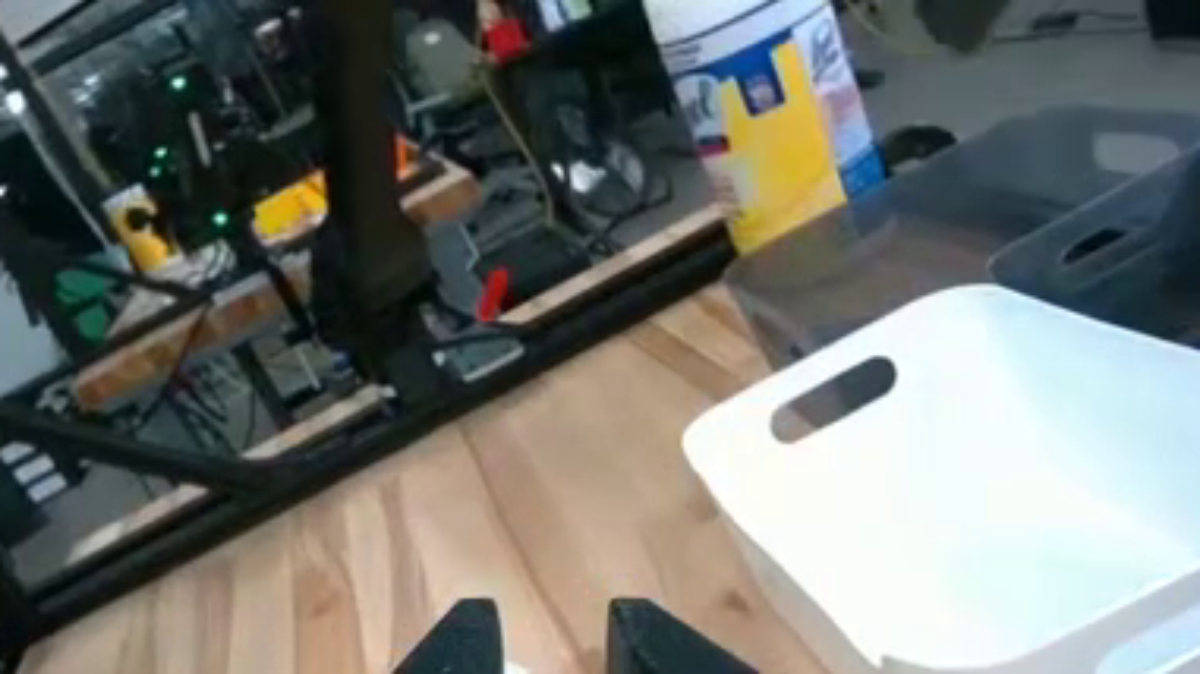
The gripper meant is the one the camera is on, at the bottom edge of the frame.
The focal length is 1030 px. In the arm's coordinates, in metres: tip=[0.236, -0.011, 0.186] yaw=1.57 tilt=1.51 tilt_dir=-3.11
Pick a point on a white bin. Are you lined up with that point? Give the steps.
White bin: pixel (1025, 530)
Going straight down, the gripper lands: below the picture
Offset right in the picture ≈ 0.120 m
Offset up in the picture ≈ 0.258 m
Picture right, in the arm's axes = (cos(yaw), sin(yaw)) = (cos(1.57), sin(1.57)) = (0.001, 1.000)
Picture up, in the arm's axes = (-sin(yaw), cos(yaw)) = (-1.000, 0.001)
Move = offset right × picture right + offset up × picture up = 0.120 × (0.001, 1.000) + 0.258 × (-1.000, 0.001) = (-0.258, 0.120) m
New position = tip + move = (0.236, -0.011) + (-0.258, 0.120) = (-0.022, 0.109) m
Length of the move = √((-0.258)² + 0.120²) = 0.285 m
Lined up (within 0.02 m)? 0.285 ≥ 0.02, so no
